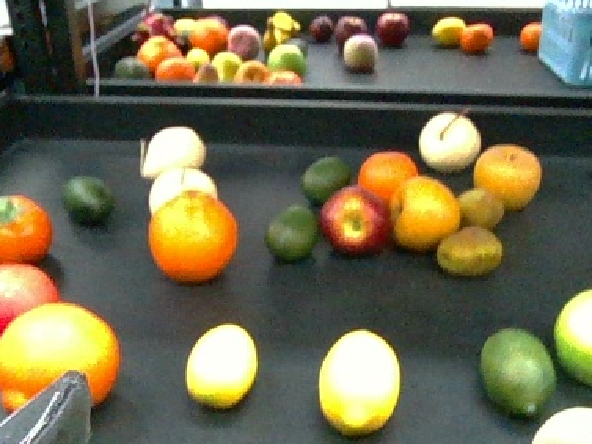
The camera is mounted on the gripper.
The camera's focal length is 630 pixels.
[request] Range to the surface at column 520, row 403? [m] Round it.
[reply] Roughly 0.50 m.
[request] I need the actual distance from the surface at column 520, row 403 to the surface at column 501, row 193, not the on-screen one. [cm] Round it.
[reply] roughly 39 cm
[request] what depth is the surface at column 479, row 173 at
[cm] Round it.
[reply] Approximately 86 cm.
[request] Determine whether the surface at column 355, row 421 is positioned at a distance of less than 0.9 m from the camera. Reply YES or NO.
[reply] YES.
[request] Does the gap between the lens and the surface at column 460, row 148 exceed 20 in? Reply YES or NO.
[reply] YES.
